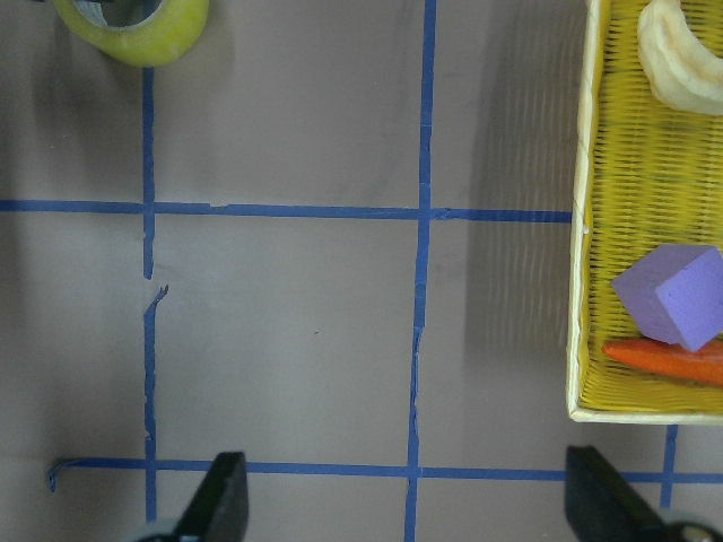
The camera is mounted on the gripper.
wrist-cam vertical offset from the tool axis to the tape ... up by 8.3 inches
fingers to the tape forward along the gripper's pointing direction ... 11.1 inches
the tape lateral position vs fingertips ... left by 7.1 inches
